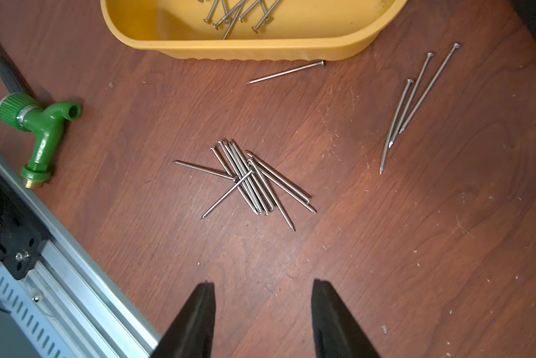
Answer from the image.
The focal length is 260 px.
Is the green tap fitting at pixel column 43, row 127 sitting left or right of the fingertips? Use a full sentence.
In the photo, the green tap fitting at pixel column 43, row 127 is found to the left of the gripper.

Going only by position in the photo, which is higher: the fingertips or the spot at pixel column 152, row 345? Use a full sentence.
The fingertips are higher in the photo.

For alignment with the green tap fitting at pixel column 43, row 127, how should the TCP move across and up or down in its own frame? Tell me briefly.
Move the gripper 10.0 inches left and 1.0 inches down.

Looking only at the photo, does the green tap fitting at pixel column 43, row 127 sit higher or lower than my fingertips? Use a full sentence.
In the photo, the green tap fitting at pixel column 43, row 127 appears higher than the fingertips.

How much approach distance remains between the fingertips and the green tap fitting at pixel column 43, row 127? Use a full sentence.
The forward distance from the fingertips along the tool axis to the green tap fitting at pixel column 43, row 127 is 8.4 inches.

